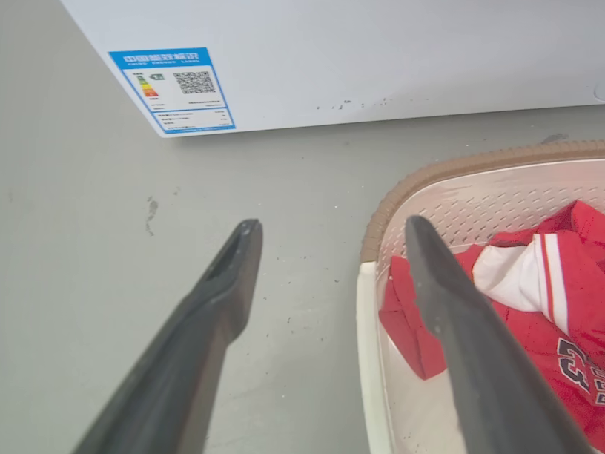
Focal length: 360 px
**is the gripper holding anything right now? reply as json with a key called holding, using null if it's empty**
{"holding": null}

**Compute the norm of the vector from the surface at (96,101) to the blue label seen at (173,89). (Unit: metres) Tell me briefly.**
Looks like 0.184 m.

**How far away does the blue label seen at (173,89) sit from the point where this was shot? (Unit: metres) Tell me briefly.**
Approximately 0.305 m.

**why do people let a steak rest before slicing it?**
resting helps the meat hold on to its juices so less runs out when you cut it.

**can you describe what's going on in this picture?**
a gripper with two dark grey fingers is pointing down over a plain grey surface. on the right there's a pale basket with a brown rim holding red and white clothing, and along the top is a white appliance-like object with a blue and white sticker.

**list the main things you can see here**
basket, red and white clothing, white appliance-like object, sticker, gripper fingers

**Of the surface at (239,36) and the surface at (96,101), is the latter farther from the camera? True or false?**
True.

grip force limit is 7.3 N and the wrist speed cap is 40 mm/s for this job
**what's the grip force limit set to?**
7.3 N

